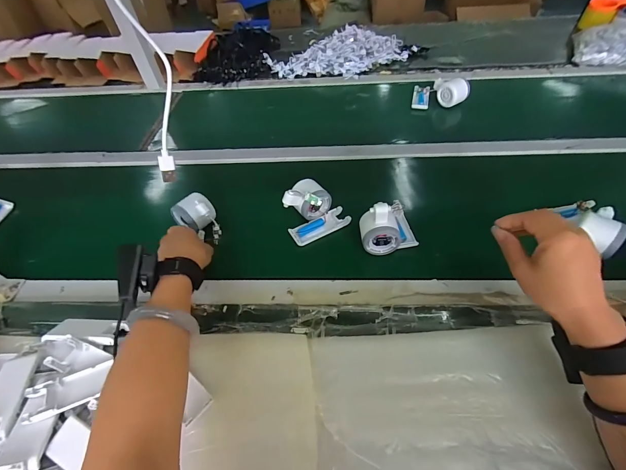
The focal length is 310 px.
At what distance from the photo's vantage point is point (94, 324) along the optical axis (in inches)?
17.38

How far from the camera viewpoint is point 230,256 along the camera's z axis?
24.57 inches

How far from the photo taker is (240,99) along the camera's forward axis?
2.765 ft

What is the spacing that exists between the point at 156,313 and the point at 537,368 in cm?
43.8

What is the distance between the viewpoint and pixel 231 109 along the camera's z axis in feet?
2.740

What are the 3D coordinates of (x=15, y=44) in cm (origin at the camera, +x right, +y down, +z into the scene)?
(-103.5, -66.3, 108.9)

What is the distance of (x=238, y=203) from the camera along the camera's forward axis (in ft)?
2.065

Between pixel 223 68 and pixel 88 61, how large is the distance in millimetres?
430

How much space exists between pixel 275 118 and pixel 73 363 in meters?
0.683

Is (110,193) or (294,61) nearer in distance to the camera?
(110,193)

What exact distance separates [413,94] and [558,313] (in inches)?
26.40

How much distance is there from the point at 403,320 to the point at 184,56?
40.03 inches

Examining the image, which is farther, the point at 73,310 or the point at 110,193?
the point at 110,193

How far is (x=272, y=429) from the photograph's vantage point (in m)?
0.342

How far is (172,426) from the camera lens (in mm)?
253

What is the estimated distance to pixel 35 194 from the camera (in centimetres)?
65.5

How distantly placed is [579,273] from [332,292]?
0.279 metres

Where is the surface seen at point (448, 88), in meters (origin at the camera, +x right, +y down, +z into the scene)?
(0.323, -0.348, 0.735)

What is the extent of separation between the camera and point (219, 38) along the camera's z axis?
1.051 metres

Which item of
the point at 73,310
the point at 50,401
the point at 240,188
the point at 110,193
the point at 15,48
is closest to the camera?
the point at 50,401

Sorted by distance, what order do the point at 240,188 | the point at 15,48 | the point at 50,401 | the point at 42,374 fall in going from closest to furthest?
the point at 50,401 < the point at 42,374 < the point at 240,188 < the point at 15,48

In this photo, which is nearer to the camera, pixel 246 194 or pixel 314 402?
pixel 314 402

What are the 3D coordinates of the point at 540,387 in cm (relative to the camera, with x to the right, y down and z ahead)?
(26.0, 17.4, 34.7)
